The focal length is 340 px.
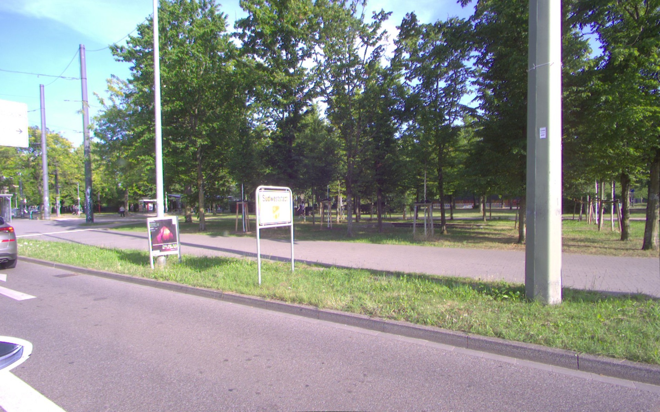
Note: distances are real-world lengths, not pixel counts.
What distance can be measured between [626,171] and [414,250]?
7.17m

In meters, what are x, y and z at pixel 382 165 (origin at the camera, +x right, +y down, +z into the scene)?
(2.46, -2.12, 15.96)

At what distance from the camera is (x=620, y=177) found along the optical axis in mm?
11245

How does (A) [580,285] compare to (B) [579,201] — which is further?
(B) [579,201]

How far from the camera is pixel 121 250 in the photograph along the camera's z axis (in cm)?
1057

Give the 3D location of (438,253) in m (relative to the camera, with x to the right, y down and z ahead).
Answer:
(2.81, 1.03, 8.74)

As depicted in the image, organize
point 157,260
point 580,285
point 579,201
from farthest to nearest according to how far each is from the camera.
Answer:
point 579,201, point 157,260, point 580,285

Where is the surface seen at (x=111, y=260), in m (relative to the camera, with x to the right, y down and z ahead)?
(-6.01, 1.27, 9.24)

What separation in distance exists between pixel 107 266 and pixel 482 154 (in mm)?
11349

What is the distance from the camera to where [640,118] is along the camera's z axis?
23.3ft

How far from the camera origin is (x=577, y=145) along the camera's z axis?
8382 mm

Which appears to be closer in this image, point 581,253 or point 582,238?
point 581,253

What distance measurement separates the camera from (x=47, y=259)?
10189mm

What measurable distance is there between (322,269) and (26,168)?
163 feet

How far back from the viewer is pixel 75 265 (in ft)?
29.3

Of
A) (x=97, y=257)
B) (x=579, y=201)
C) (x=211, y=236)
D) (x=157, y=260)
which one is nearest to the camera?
(x=157, y=260)

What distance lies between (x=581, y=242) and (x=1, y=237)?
1658cm

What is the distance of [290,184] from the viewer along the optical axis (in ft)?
49.1

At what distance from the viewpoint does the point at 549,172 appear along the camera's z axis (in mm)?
4556

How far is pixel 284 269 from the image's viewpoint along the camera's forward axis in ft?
24.0

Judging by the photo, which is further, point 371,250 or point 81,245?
point 81,245

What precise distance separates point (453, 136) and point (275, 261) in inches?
297

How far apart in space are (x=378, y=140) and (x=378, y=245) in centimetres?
749
